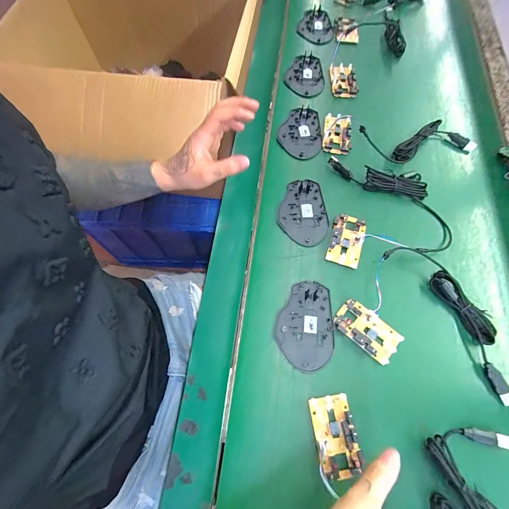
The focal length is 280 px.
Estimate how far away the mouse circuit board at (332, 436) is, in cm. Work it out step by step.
Endpoints: (325, 395), (346, 479)
Real span ≈ 9.5 cm
Span in pixels = sqrt((346 - 325)^2 + (479 - 395)^2) = 87 px
Depth = focal length * real span / span in pixels = 280 * 9.5 / 87 = 30.6 cm
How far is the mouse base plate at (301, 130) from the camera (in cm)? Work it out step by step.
Endpoints: (303, 106), (303, 160)
Real span ≈ 9.3 cm
Span in pixels = 160 - 106 = 54 px
Depth = focal length * real span / span in pixels = 280 * 9.3 / 54 = 48.2 cm
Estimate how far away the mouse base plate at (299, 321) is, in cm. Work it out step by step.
Endpoints: (302, 281), (308, 373)
Real span ≈ 11.7 cm
Span in pixels = sqrt((308 - 302)^2 + (373 - 281)^2) = 92 px
Depth = focal length * real span / span in pixels = 280 * 11.7 / 92 = 35.6 cm
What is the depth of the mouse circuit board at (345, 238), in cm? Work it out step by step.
Endpoints: (352, 216), (340, 265)
Real span ≈ 7.1 cm
Span in pixels = sqrt((352 - 340)^2 + (265 - 216)^2) = 50 px
Depth = focal length * real span / span in pixels = 280 * 7.1 / 50 = 39.8 cm
